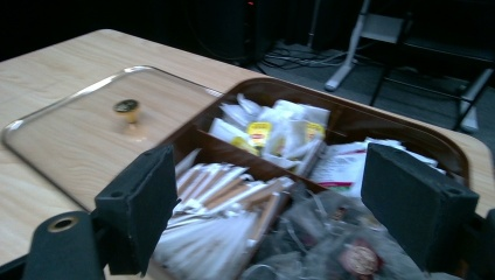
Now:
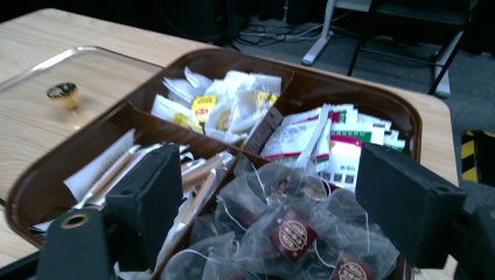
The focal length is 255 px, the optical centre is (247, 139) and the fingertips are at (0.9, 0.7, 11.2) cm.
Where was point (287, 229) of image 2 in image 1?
[356, 254]
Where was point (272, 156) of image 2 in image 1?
[323, 184]
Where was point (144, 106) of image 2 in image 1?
[203, 127]
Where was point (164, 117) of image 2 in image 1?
[223, 139]
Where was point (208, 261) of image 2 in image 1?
[277, 277]
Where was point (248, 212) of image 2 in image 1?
[308, 235]
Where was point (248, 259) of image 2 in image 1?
[315, 279]
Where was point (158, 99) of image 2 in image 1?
[217, 122]
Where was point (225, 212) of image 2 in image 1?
[288, 233]
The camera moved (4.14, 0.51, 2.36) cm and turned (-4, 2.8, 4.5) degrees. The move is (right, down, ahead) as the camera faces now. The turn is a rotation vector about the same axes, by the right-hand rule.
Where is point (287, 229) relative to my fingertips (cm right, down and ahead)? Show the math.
In image 1: (356, 254)
Lens distortion: small
With the camera's turn undone = (356, 254) rotated by (4, -2.8, -4.5) degrees = (346, 223)
Shift in x = 346 - 287 = 59 px
Pixels from centre = 346 - 247 = 99 px
Depth = (focal length × move right - pixels from centre × move ahead) / shift = (255 × 4.14 - 99 × 2.36) / 59 = (1055.7 - 233.64) / 59 = 822.06 / 59 = 13.9 cm
Right of the camera = (x - centre x) × depth / focal length = (287 - 247) × 13.9 / 255 = 2.2 cm
Down from the camera = (y - centre y) × depth / focal length = (229 - 139) × 13.9 / 255 = 4.9 cm
Offset = (right, down, depth) - fingertips = (2.2, 4.9, 13.9) - (0.9, 0.7, 11.2) = (1.3, 4.2, 2.7) cm
Between the fingers? no
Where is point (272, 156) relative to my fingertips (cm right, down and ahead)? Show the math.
In image 1: (323, 184)
Lens distortion: small
With the camera's turn undone = (323, 184) rotated by (4, -2.8, -4.5) degrees = (312, 160)
Shift in x = 312 - 272 = 40 px
Pixels from centre = 312 - 247 = 65 px
Depth = (focal length × move right - pixels from centre × move ahead) / shift = (255 × 4.14 - 65 × 2.36) / 40 = (1055.7 - 153.4) / 40 = 902.3 / 40 = 22.6 cm
Right of the camera = (x - centre x) × depth / focal length = (272 - 247) × 22.6 / 255 = 2.2 cm
Down from the camera = (y - centre y) × depth / focal length = (156 - 139) × 22.6 / 255 = 1.5 cm
Offset = (right, down, depth) - fingertips = (2.2, 1.5, 22.6) - (0.9, 0.7, 11.2) = (1.3, 0.8, 11.4) cm
Between the fingers? no
